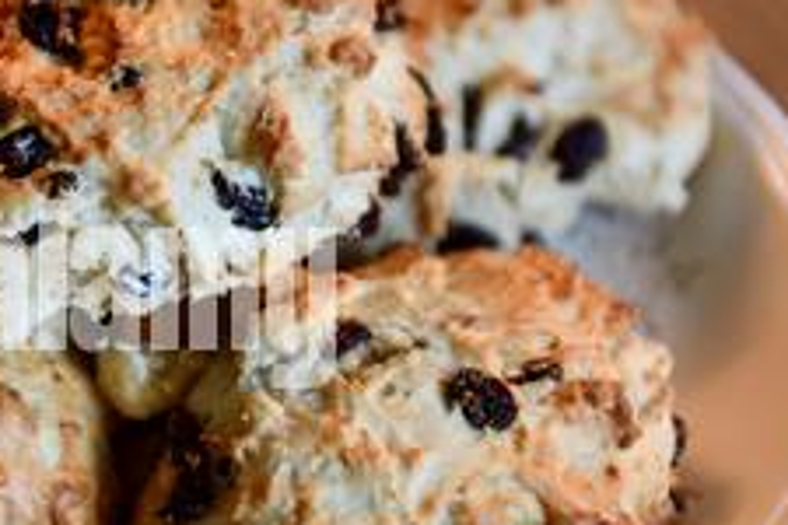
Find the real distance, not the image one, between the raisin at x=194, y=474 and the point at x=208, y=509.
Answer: Roughly 0.6 cm in a straight line.
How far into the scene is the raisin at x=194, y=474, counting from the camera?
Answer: Roughly 38.2 cm.
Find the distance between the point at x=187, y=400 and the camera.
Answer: Approximately 39.1 cm.
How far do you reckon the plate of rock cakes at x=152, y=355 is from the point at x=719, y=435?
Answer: ~9.1 cm
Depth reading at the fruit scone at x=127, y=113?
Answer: Roughly 37.2 cm from the viewpoint.
